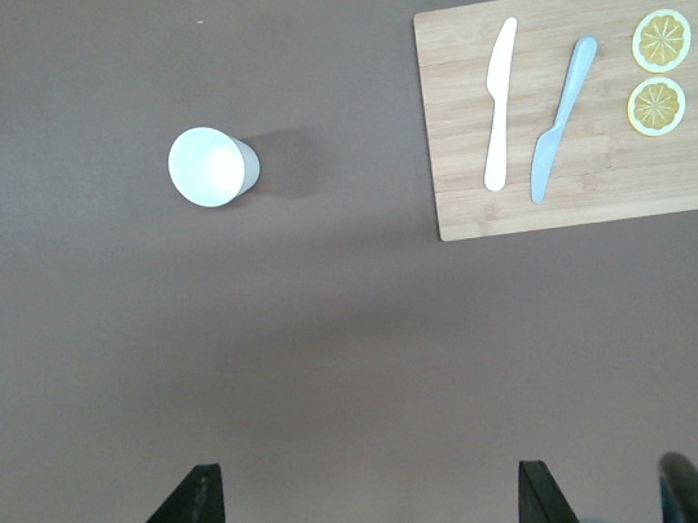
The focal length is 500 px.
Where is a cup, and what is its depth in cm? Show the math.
Location: (211, 165)
Endpoints: (171, 149), (249, 188)
Span in pixels = √((249 − 171)² + (188 − 149)²) = 87 px
True span ≈ 8.2 cm
Distance = focal length × true span / span in pixels = 500 × 8.2 / 87 = 47.1 cm
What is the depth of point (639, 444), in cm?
63.0
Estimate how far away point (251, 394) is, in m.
0.64
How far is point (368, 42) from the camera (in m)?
0.53
